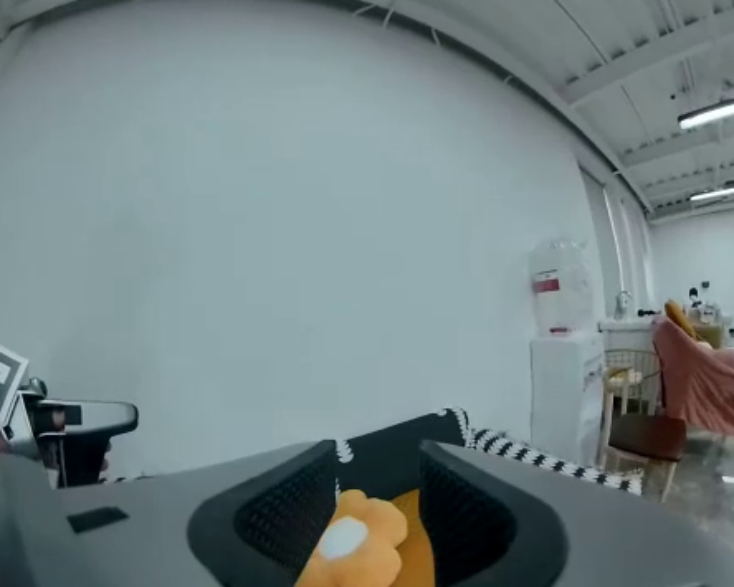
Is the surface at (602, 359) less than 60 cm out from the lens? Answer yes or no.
No
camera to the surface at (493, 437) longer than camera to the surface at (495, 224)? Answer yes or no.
No
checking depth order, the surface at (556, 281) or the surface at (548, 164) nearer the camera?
The surface at (556, 281)
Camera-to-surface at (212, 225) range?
About 66.6 cm
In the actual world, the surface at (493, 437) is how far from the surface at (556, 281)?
About 78.3 cm
